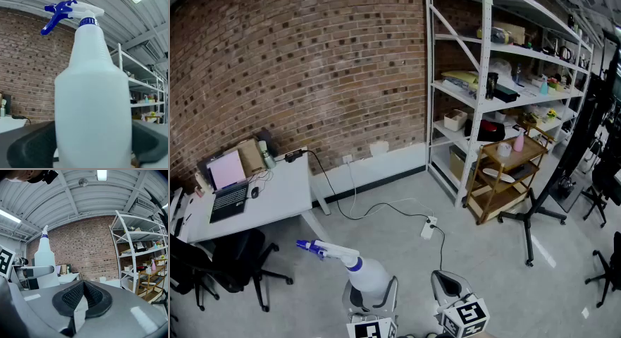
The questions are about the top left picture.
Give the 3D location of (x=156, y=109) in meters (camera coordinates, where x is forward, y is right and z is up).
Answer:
(3.989, 4.434, -1.621)

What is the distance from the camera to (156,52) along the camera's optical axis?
2.23 metres

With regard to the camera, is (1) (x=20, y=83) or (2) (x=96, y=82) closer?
(2) (x=96, y=82)

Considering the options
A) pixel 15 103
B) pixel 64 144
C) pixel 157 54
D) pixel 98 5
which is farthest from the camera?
pixel 157 54

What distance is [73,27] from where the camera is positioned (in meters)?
1.58

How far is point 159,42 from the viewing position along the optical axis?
1.94 metres

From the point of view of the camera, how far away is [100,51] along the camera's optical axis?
0.231 ft

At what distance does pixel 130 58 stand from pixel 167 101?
4.39 metres

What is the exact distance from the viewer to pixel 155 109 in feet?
13.34

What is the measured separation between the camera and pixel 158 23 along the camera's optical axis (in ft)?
4.38

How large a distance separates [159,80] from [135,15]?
266.9 cm

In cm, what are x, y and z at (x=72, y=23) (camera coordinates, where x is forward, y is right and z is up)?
(156.9, -28.0, 131.5)

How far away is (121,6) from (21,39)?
1.97m

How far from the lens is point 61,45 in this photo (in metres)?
1.41

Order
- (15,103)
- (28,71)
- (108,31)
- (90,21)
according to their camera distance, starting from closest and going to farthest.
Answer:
(90,21)
(15,103)
(28,71)
(108,31)

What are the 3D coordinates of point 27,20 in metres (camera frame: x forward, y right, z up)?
(1.120, -1.040, 1.121)

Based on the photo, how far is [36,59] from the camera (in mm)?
1178

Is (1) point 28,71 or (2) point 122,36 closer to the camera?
(1) point 28,71

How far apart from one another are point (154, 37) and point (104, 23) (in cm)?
162.6

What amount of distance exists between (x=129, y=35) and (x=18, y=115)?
9.990 ft

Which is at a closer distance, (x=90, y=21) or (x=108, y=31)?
(x=90, y=21)

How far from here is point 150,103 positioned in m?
1.79

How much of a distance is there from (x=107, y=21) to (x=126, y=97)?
7.394 ft
